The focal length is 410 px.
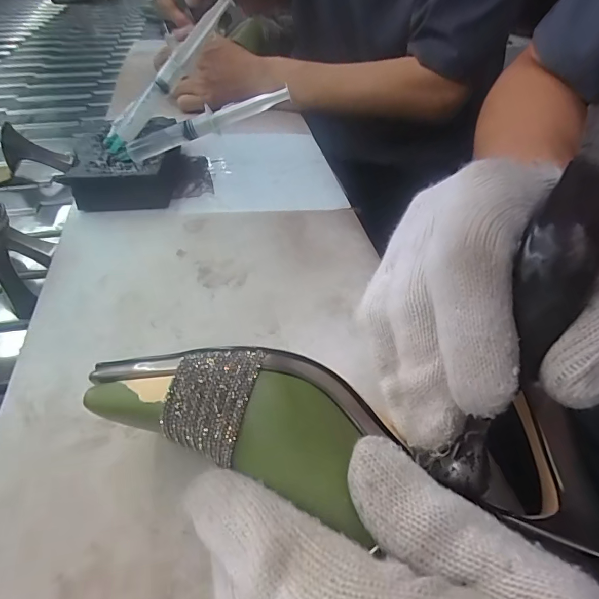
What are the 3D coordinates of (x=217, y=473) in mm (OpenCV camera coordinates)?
(-28, 60, 140)

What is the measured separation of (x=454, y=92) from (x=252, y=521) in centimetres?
55.6

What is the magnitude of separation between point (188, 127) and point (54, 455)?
0.266 metres

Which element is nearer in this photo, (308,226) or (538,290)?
(538,290)

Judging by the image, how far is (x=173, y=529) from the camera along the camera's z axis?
181 mm

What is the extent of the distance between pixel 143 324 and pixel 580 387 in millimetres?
235

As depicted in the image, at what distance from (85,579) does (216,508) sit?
85 mm

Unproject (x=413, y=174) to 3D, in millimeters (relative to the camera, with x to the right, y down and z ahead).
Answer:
(208, -228, 739)

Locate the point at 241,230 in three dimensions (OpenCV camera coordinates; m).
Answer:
(-0.049, -0.059, 0.346)

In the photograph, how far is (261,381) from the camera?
0.150 m

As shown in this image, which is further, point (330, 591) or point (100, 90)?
point (100, 90)

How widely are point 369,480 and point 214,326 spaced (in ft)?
0.545

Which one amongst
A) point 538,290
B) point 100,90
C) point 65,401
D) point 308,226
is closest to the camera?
point 538,290

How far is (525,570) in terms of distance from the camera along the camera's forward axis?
102 millimetres

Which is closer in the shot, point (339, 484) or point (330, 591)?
point (330, 591)

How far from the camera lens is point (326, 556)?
10.3cm

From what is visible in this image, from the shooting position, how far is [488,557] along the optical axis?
0.344ft

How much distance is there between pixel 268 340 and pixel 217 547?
14.2 centimetres

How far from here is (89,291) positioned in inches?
11.22

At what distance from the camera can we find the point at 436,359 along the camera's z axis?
148mm

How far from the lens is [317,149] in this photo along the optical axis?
0.467 metres

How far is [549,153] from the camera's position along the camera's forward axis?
0.834ft

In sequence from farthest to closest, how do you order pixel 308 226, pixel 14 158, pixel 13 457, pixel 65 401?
pixel 14 158
pixel 308 226
pixel 65 401
pixel 13 457
